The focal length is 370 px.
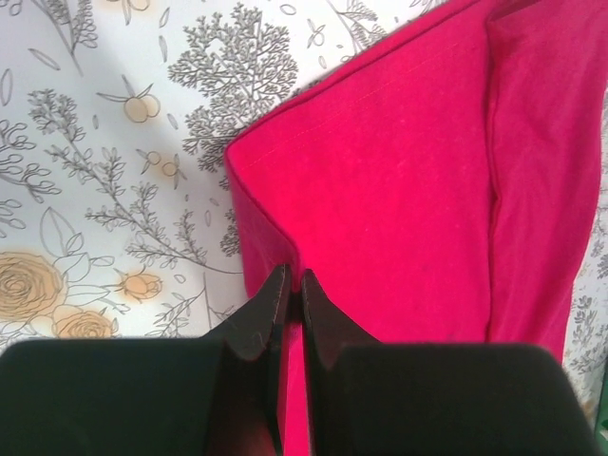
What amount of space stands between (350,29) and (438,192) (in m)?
0.121

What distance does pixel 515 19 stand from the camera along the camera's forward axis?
20.0cm

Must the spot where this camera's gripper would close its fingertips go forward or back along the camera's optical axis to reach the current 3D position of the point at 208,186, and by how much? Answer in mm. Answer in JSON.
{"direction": "forward", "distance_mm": 43}

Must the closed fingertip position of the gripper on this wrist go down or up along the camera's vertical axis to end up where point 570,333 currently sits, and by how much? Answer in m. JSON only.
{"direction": "down", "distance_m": 0.101}

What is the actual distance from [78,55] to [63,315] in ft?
0.417

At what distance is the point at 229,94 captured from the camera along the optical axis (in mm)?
176

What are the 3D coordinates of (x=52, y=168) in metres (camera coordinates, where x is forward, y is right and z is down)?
(0.162, -0.107, -0.028)

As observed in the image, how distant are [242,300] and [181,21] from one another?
15.2 cm

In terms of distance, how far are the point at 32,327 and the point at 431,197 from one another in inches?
9.66

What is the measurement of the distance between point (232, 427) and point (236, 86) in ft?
0.517

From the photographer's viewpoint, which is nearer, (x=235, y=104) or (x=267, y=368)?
(x=267, y=368)

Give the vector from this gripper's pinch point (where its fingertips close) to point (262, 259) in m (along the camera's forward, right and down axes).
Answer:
(0.056, -0.017, -0.002)

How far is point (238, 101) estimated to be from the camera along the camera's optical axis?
0.179m

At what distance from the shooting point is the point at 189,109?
0.567 feet

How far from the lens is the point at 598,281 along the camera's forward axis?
0.399m

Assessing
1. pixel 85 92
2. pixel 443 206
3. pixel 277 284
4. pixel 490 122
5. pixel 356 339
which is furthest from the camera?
pixel 443 206

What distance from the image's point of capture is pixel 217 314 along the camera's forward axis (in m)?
0.228

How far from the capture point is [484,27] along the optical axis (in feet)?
0.687

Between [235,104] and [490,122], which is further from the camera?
[490,122]

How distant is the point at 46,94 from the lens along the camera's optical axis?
15.0 centimetres

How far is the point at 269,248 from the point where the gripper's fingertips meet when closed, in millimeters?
46

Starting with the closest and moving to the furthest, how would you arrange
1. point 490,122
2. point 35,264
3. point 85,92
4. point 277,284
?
point 277,284 → point 85,92 → point 35,264 → point 490,122

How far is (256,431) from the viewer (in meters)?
0.070

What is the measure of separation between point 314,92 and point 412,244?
0.131 meters

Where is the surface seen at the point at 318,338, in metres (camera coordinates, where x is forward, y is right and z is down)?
(0.080, 0.005, 0.023)

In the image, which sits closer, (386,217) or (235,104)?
(235,104)

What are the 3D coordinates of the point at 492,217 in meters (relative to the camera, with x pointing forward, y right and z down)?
(0.280, 0.148, -0.011)
